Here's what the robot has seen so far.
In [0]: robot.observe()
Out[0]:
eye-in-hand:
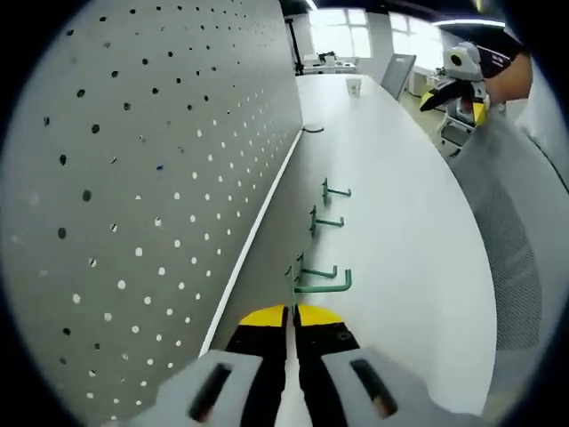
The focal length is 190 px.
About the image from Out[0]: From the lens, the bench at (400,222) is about 0.22 meters away.
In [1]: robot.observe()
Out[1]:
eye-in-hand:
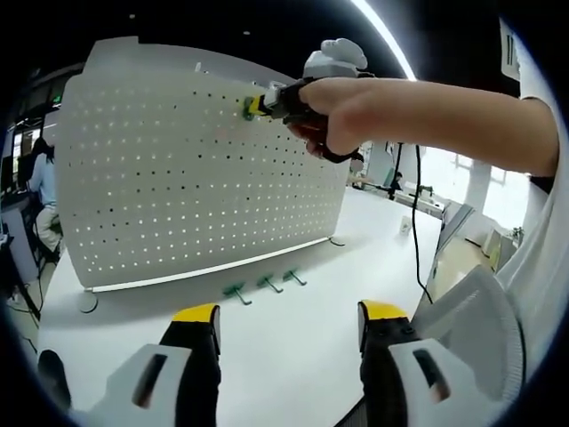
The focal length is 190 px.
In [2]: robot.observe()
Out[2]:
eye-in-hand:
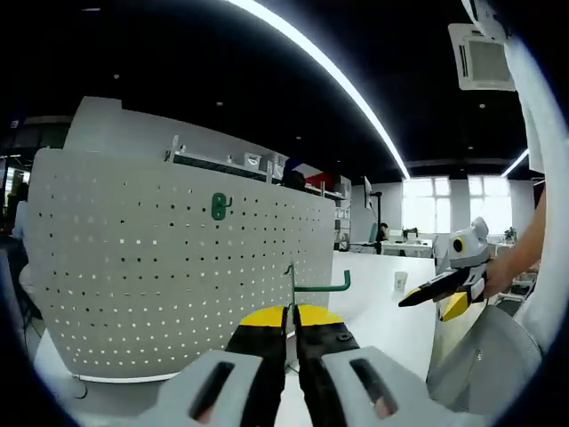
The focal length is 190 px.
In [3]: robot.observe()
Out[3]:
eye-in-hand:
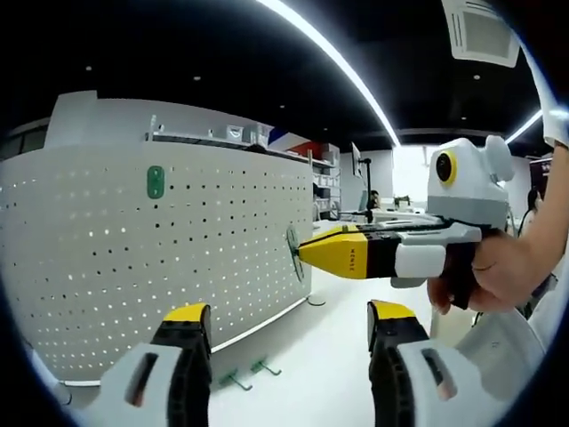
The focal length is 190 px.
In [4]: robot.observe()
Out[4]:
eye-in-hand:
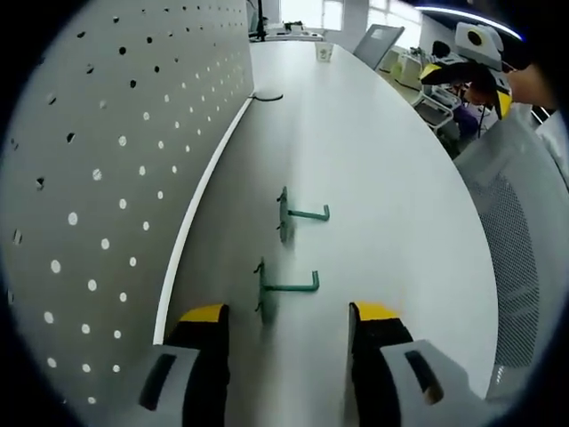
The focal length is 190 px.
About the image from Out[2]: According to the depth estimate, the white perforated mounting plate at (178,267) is 0.24 meters from the camera.
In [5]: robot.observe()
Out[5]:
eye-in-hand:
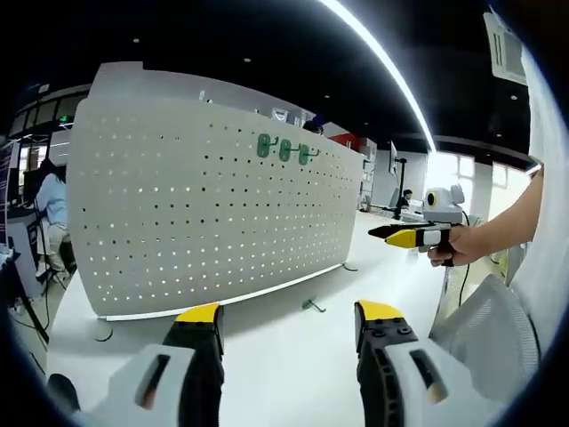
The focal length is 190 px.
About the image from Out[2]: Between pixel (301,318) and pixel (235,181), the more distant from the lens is pixel (235,181).
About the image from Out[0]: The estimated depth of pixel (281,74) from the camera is 0.28 meters.
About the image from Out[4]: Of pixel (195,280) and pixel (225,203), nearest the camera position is pixel (195,280).
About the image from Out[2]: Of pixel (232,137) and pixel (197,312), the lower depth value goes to pixel (197,312).
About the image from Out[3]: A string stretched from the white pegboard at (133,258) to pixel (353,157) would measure 2.06 meters.
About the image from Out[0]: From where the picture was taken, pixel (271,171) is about 0.29 meters away.
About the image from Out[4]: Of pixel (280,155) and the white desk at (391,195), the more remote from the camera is pixel (280,155).
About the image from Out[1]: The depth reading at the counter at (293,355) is 0.21 meters.
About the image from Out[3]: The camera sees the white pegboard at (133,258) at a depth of 0.19 meters.
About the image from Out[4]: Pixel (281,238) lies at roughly 0.15 meters from the camera.
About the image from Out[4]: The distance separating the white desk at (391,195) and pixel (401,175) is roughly 0.04 meters.
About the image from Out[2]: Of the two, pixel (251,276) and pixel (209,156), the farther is pixel (209,156).
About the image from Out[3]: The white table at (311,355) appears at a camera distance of 0.28 meters.
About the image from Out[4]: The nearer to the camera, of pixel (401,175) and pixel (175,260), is pixel (175,260).
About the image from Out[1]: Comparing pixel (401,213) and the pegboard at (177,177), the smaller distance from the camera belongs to the pegboard at (177,177).
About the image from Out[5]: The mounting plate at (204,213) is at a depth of 0.29 meters.
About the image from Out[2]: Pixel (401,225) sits 4.93 meters from the camera.
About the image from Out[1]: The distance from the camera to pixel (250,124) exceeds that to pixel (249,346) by 0.09 meters.
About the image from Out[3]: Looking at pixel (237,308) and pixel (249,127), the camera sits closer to pixel (237,308).
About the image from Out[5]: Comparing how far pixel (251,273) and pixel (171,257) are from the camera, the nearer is pixel (171,257).
